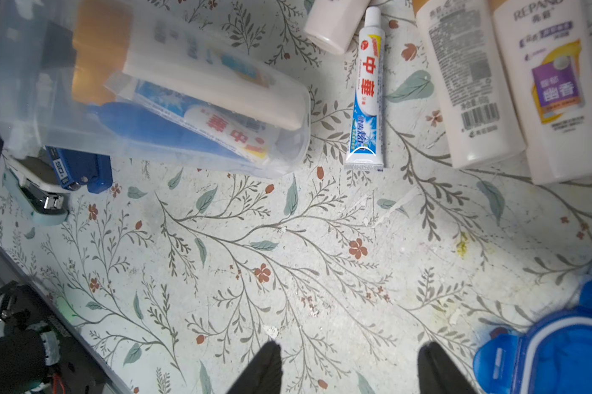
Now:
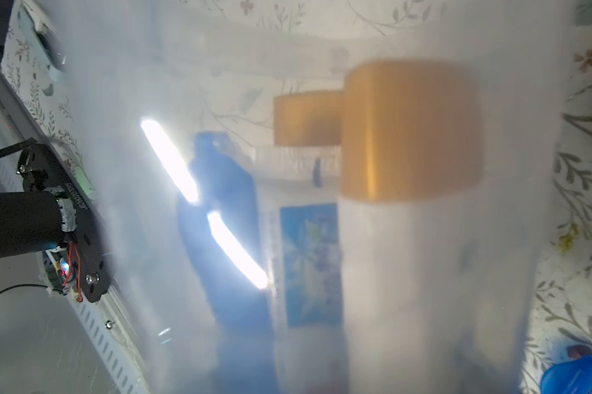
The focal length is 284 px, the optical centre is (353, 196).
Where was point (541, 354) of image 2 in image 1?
[472, 346]
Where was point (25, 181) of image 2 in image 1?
[7, 325]
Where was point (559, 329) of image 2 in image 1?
[479, 319]
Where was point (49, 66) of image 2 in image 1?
[32, 212]
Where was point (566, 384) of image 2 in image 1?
[494, 363]
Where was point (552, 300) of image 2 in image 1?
[467, 297]
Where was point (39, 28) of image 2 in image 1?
[23, 183]
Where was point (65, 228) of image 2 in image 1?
[49, 361]
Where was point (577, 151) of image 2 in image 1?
[447, 180]
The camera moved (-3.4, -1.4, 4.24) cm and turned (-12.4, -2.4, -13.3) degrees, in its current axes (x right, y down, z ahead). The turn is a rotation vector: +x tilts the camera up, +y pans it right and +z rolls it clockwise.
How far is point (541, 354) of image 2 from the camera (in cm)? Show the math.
In image 1: (472, 346)
Lens distortion: small, but non-square pixels can throw off triangulation
Depth by eye ≈ 15.1 cm
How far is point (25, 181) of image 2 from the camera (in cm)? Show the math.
In image 1: (7, 325)
Lens distortion: small, but non-square pixels can throw off triangulation
Depth by eye ≈ 34.5 cm
